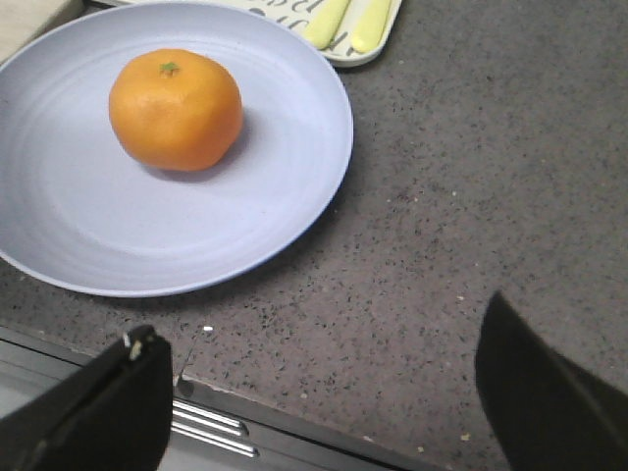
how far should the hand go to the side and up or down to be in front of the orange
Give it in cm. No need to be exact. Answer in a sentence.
Centering the claw on the orange means moving it 8 centimetres to the left and 4 centimetres up.
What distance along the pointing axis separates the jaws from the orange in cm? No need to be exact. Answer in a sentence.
Along where the gripper points, the separation between its tips and the orange is 16 centimetres.
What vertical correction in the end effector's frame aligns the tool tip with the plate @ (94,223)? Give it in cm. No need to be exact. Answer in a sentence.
The gripper's vertical error to the plate @ (94,223), expressed in its own frame, is 3 centimetres down.
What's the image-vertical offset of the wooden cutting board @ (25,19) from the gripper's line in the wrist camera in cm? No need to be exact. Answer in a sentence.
In the end effector frame, the vertical misalignment between the approach axis and the wooden cutting board @ (25,19) is 9 centimetres up.
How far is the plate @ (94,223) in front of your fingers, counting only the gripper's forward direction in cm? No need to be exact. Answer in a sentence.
The plate @ (94,223) lies ahead of the gripper tips, along the gripper axis, by 16 centimetres.
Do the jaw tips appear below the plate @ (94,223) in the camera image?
Yes.
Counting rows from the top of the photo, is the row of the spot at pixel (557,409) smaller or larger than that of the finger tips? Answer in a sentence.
The row number is larger for the spot at pixel (557,409).
